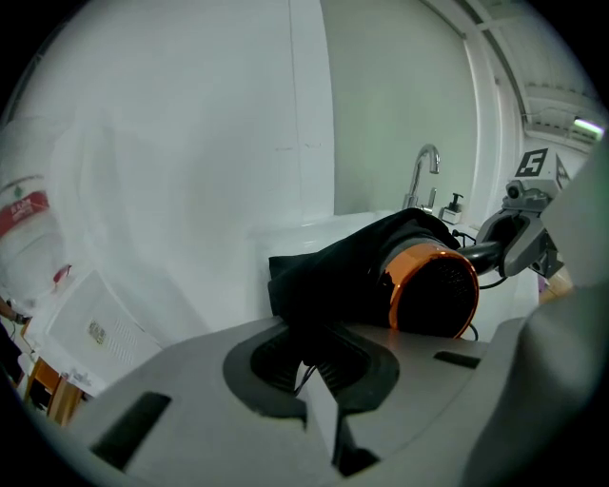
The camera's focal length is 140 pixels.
- Work out how far the point at (411, 175) is from the camera's viewpoint. Answer in cm. Round it.
= 60
- I'd like to know which is nearer the camera: the point at (227, 273) or the point at (381, 203).
= point at (227, 273)
- What's the range from the camera to the point at (255, 161) (cm)? Round it.
= 31
- So how far away from us is the point at (217, 137) in this picture (cm)? Round it.
= 27
- depth from camera for the point at (318, 199)
Answer in cm. Round it.
= 39
- how far away is the point at (217, 146) from the camera in this shot
Answer in cm. Round it.
= 28
- How long would a straight line from the point at (227, 273) to the point at (318, 199) be (cm)? Round it.
= 36
